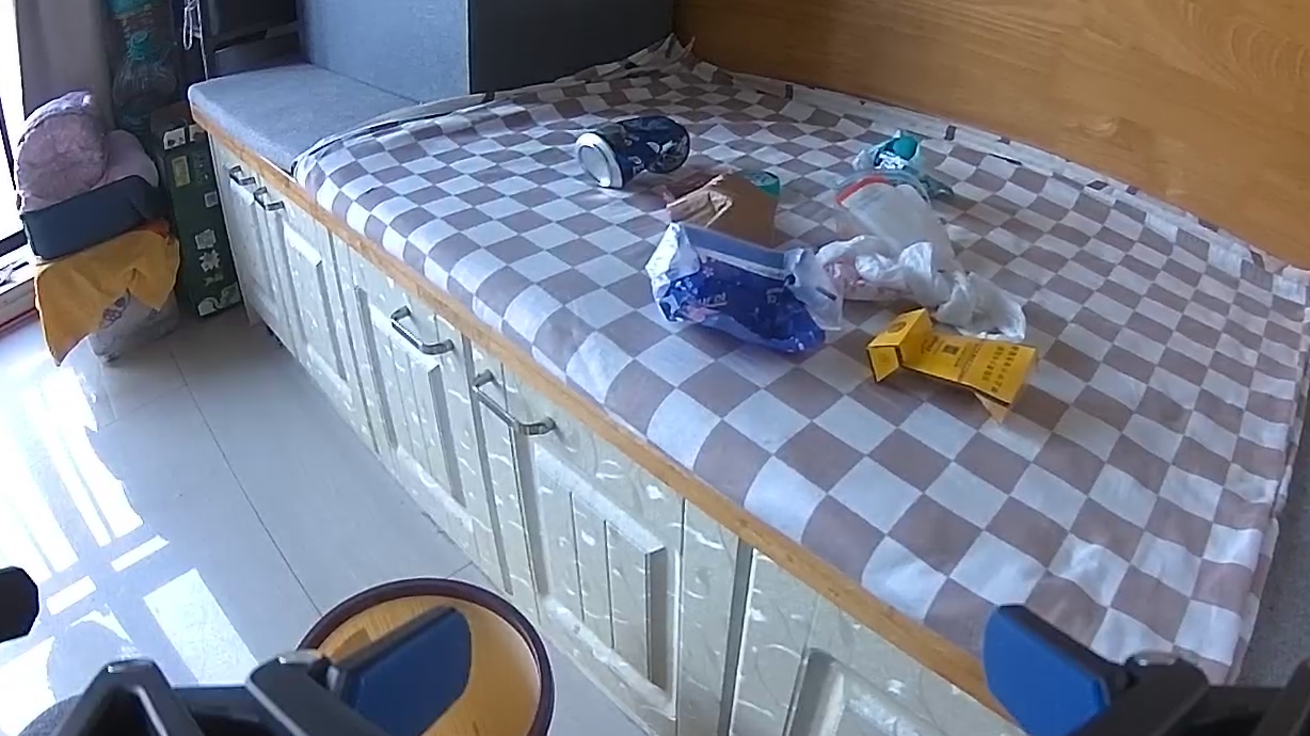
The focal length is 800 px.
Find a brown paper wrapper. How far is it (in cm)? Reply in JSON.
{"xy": [731, 204], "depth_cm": 57.7}
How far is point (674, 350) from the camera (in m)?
0.518
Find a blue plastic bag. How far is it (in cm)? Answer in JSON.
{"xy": [733, 293], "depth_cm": 51.3}
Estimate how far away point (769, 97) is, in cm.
101.6
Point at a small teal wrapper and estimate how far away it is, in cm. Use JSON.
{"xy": [893, 153], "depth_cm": 72.4}
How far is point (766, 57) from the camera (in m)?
1.039
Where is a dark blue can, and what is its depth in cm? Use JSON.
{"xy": [635, 150], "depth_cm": 71.8}
